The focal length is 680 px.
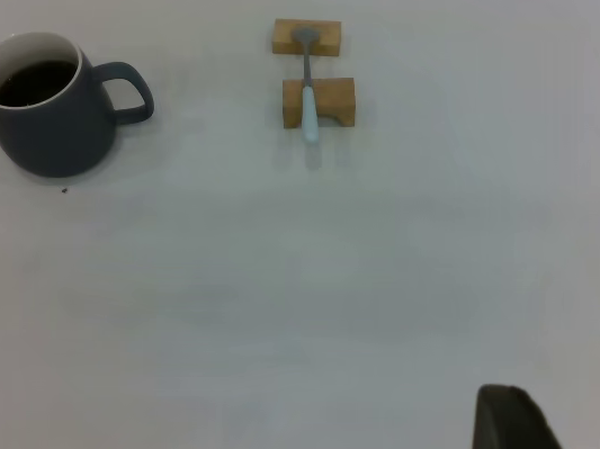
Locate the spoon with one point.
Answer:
[309, 96]

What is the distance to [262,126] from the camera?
60.6cm

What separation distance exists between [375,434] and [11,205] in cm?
34.3

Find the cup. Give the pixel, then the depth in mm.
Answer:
(47, 128), 526 mm

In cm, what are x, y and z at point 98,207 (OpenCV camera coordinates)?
(-16.6, -1.4, 56.4)

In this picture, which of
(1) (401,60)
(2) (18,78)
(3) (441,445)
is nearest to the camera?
(3) (441,445)

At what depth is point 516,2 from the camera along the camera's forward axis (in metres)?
0.68

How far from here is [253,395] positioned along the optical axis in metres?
0.49

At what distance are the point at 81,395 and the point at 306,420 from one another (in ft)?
0.53

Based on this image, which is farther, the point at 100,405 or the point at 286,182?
the point at 286,182

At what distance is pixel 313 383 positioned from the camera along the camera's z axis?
0.49 metres

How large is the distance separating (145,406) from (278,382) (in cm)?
9.6

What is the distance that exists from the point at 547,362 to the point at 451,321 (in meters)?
0.07

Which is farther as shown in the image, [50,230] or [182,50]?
[182,50]

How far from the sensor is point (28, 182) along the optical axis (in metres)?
0.57

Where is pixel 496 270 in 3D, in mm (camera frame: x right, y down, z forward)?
(154, 36, 539)

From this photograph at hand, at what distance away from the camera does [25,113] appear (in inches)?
19.85

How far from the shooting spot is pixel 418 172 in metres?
0.58

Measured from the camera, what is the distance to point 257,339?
1.671ft
